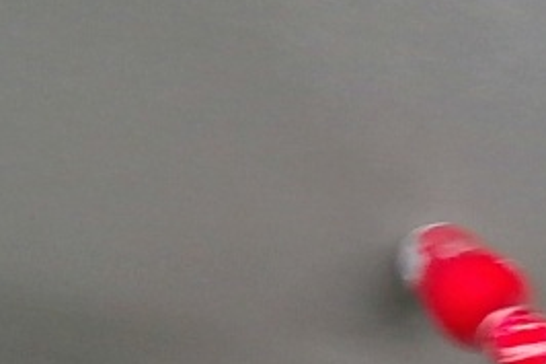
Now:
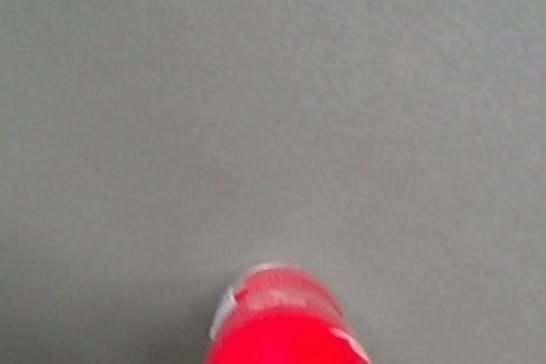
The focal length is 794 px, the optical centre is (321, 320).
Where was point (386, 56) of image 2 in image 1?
[501, 89]
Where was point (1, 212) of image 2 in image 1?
[301, 243]
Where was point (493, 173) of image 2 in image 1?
out of view
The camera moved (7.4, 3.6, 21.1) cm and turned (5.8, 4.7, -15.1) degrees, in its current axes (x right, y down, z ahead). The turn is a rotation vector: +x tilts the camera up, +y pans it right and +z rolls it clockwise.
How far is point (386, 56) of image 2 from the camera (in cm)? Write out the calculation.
Same point in image 1: (501, 89)
Lens distortion: small
Without the rotation = (501, 89) rotated by (-5.8, -4.7, 15.1) degrees = (473, 220)
Disparity in y = 220 − 56 = 164 px
Pixels from centre = 220 − 320 = -100 px
Depth = (focal length × move down − pixels from centre × move ahead) / disparity = (794 × 3.6 − (-100) × 21.1) / 164 = (2858.4 − (-2110)) / 164 = 4968.4 / 164 = 30.3 cm
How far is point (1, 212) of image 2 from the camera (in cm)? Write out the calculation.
Same point in image 1: (301, 243)
Lens distortion: small
Without the rotation = (301, 243) rotated by (-5.8, -4.7, 15.1) degrees = (247, 311)
Disparity in x = 247 − 1 = 246 px
Pixels from centre = 247 − 321 = -74 px
Depth = (focal length × move right − pixels from centre × move ahead) / disparity = (794 × 7.4 − (-74) × 21.1) / 246 = (5875.6 − (-1561.4)) / 246 = 7437 / 246 = 30.2 cm
